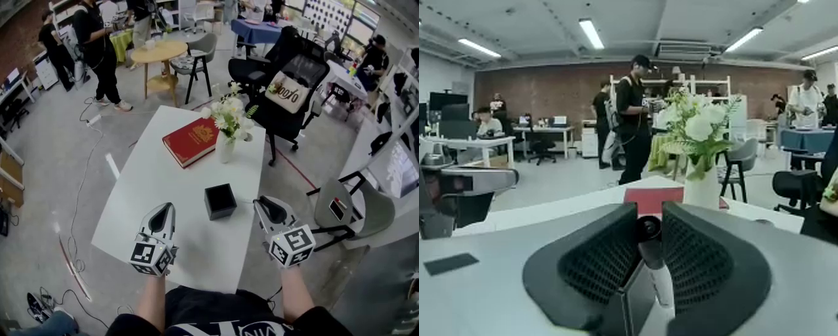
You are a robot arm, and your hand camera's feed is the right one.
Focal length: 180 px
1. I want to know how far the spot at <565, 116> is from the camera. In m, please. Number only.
4.526
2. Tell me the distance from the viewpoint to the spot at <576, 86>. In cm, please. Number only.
430.5
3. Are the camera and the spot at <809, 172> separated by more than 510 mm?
yep
